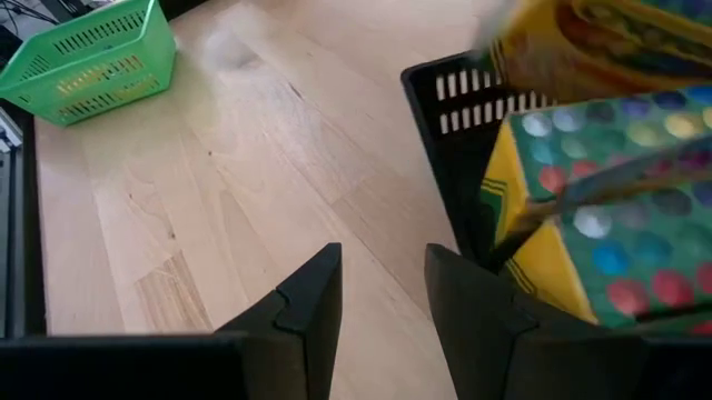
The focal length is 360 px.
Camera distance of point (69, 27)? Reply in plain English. From where the picture was taken, point (69, 27) is about 15.3 inches away.
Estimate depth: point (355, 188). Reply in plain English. The z-distance from the camera to point (355, 188) is 9.2 inches.
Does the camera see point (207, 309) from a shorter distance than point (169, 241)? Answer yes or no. Yes
